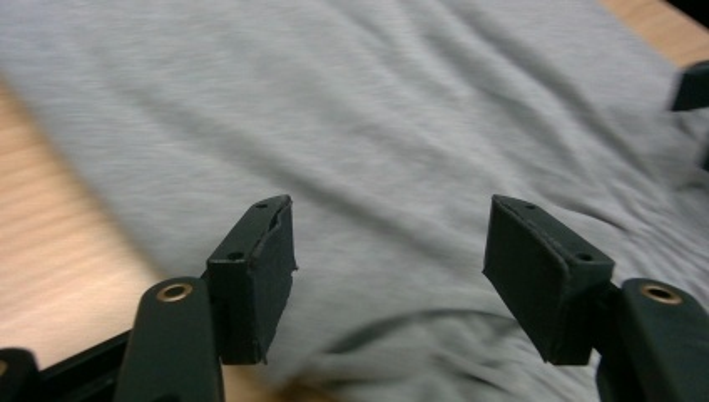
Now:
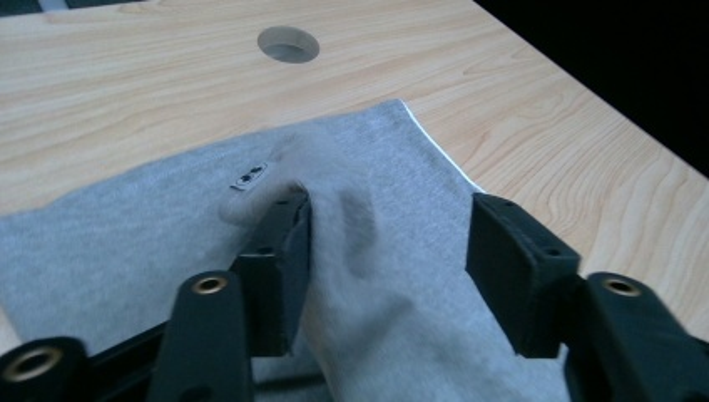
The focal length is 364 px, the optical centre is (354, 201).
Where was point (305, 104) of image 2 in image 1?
out of view
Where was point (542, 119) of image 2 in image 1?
out of view
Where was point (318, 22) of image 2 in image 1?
out of view
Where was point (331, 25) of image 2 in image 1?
out of view
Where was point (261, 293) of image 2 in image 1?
on the gripper
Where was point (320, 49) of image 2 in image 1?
out of view
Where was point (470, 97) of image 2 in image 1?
out of view
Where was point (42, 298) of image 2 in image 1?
out of view
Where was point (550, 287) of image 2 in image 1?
on the gripper
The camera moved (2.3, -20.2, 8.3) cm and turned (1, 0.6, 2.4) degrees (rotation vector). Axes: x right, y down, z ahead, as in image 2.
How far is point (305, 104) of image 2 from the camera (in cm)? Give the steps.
Match in image 1: out of view, so can't triangulate
Estimated depth ≈ 25.9 cm
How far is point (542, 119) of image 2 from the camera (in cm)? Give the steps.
Match in image 1: out of view, so can't triangulate
Estimated depth ≈ 31.5 cm
